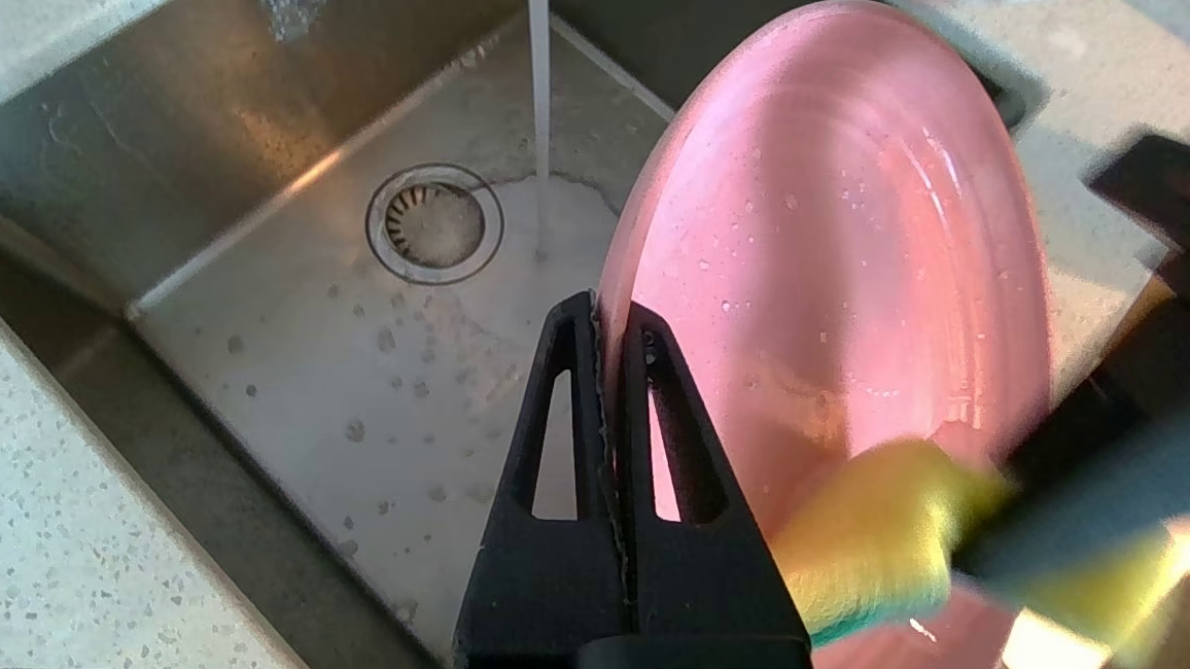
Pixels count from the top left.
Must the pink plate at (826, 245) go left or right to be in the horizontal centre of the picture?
Left.
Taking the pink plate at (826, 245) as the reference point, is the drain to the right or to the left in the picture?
Left.
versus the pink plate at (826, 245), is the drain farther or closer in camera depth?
Farther.
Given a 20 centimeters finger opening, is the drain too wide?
No.
